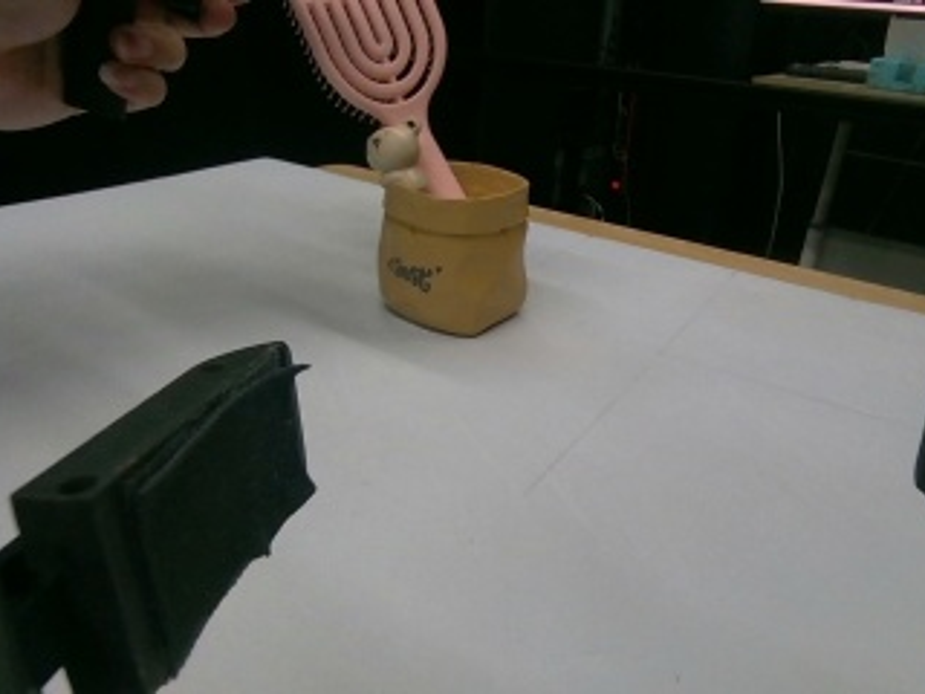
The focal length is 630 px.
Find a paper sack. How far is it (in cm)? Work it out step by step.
Pixel: (455, 253)
Edge pixels: (380, 250), (524, 250)
Span in the image = 524 - 380 = 144 px
Real span ≈ 7.7 cm
Depth = focal length * real span / span in the image = 630 * 7.7 / 144 = 33.7 cm
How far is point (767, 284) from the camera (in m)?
0.433
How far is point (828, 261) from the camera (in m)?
1.658
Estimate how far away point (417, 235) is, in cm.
31.4
